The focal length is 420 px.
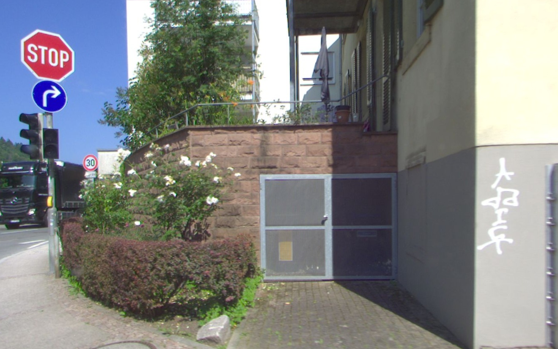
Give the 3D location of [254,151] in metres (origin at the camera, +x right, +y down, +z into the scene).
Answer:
(-0.38, -0.35, 6.64)

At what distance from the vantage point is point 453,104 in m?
4.13

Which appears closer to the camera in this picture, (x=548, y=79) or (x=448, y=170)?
(x=548, y=79)

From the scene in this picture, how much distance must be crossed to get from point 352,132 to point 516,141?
321 centimetres

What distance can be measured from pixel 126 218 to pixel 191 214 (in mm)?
2796

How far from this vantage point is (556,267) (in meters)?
3.33

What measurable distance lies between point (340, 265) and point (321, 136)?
77.8 inches

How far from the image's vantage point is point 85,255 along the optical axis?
566cm

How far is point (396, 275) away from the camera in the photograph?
6.37 m

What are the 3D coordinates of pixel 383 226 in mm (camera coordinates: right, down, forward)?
(1633, 785, 6451)

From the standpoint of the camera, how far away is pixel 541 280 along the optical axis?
3.38 m

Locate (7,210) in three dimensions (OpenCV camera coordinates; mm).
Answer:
(-16026, 2081, 24719)

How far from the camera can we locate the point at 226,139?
671 cm

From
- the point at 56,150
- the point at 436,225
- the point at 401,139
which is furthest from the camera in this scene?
the point at 56,150

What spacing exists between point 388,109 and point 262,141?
2078 mm

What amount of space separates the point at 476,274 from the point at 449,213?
0.84 meters

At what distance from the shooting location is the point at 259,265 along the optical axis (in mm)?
6497

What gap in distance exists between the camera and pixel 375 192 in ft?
26.4

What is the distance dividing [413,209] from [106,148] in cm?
1351

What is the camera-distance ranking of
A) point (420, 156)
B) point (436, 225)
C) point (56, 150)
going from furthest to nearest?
point (56, 150) > point (420, 156) > point (436, 225)

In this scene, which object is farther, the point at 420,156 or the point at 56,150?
the point at 56,150

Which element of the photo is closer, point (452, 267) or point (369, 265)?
point (452, 267)

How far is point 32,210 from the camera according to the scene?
2473cm
